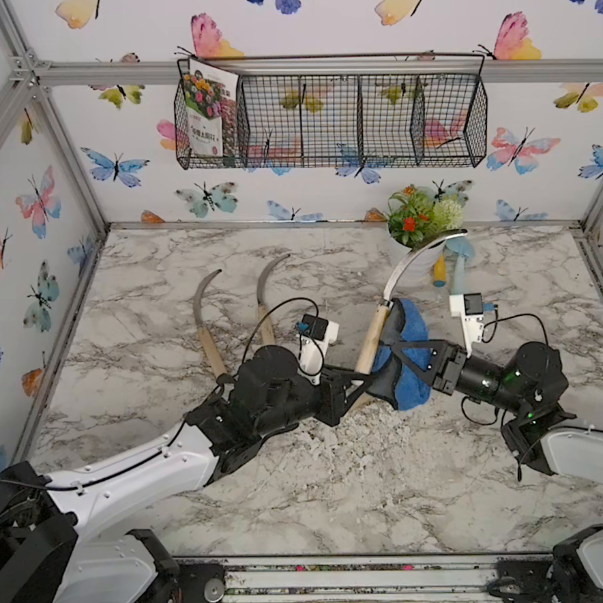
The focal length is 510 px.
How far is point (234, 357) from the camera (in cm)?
100.4
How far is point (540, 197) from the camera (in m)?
1.19
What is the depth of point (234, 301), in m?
1.10
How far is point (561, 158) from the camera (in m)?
1.13
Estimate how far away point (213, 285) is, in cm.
112.1
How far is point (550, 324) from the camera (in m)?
1.06
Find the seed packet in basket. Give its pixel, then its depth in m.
(209, 92), 0.892 m
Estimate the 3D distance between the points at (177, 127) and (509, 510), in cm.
85.2
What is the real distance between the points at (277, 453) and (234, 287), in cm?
38.1
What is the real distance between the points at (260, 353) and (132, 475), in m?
0.20
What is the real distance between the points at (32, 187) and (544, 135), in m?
1.06
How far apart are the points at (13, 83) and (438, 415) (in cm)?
96.4
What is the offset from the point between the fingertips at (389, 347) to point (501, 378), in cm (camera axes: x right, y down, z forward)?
14.2, 3.2, -6.6
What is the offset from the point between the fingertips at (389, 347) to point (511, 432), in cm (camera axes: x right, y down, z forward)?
15.2, 10.3, -7.4
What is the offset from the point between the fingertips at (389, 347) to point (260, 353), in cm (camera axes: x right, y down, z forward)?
-17.6, -1.1, -12.8
